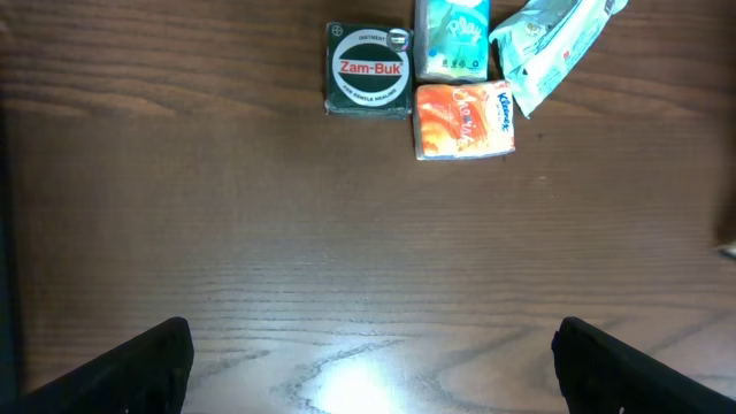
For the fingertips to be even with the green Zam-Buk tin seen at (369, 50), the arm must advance 22.1 cm.
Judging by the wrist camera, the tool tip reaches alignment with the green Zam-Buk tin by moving up.
